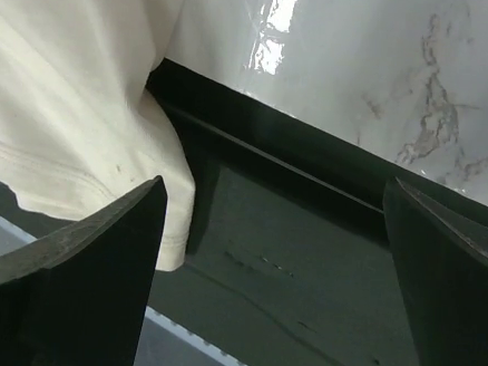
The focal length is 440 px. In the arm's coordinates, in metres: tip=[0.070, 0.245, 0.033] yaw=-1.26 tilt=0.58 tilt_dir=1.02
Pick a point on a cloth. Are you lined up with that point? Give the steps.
Cloth: at (31, 34)
Where the gripper would land: (302, 153)
Offset right in the picture ≈ -0.101 m
Offset up in the picture ≈ 0.045 m
Picture right, in the arm's axes = (cos(yaw), sin(yaw)) = (cos(-1.26), sin(-1.26)) = (0.306, -0.952)
Picture up, in the arm's axes = (-sin(yaw), cos(yaw)) = (0.952, 0.306)
Move = offset right · picture right + offset up · picture up = -0.101 · (0.306, -0.952) + 0.045 · (0.952, 0.306) = (0.012, 0.110) m
Goal = tip + move = (0.070, 0.245) + (0.012, 0.110) = (0.082, 0.355) m
Distance to move = √(0.012² + 0.110²) = 0.111 m
Lined up (within 0.02 m)? 0.111 ≥ 0.02, so no
